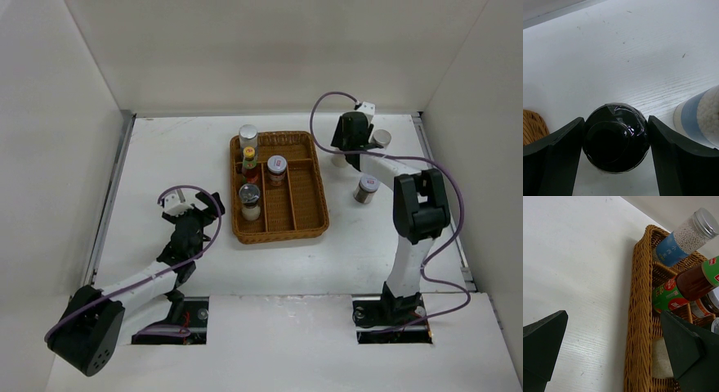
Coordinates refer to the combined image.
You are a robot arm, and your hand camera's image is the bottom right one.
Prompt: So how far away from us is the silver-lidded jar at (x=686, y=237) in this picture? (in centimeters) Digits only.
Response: 29

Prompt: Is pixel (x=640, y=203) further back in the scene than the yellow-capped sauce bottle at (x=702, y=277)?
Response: Yep.

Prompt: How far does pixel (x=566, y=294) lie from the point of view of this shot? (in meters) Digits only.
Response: 0.25

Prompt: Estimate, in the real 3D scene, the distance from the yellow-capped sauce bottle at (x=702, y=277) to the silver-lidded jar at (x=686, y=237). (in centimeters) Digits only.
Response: 10

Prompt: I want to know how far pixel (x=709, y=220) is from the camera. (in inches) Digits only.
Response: 11

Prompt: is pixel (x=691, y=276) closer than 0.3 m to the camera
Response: Yep.

